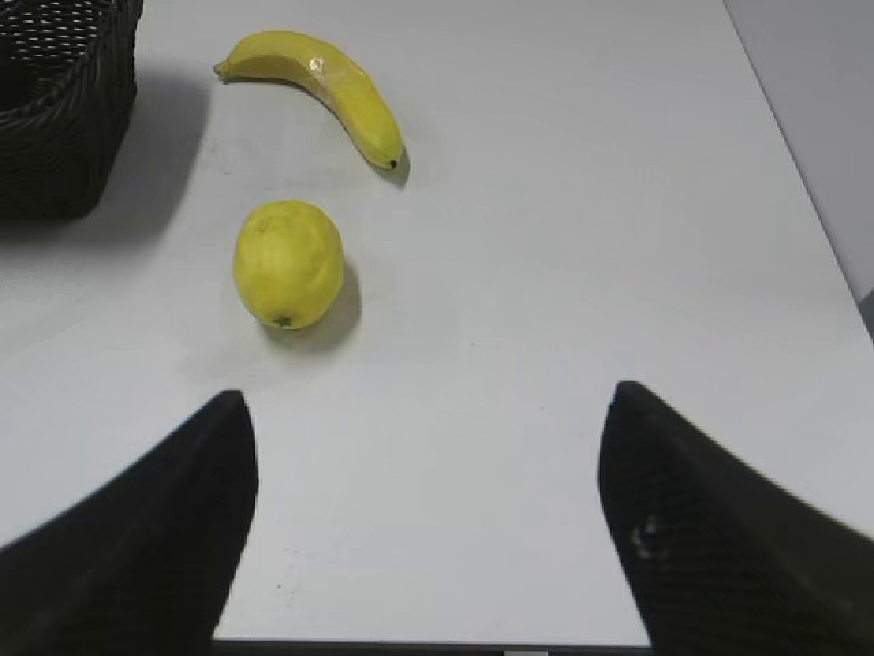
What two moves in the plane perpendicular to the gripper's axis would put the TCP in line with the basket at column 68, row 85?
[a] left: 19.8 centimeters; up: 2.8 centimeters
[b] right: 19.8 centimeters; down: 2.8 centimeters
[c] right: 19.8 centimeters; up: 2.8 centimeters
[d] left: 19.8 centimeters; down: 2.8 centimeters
a
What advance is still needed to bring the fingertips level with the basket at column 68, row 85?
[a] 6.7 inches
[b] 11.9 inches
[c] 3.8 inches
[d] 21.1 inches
b
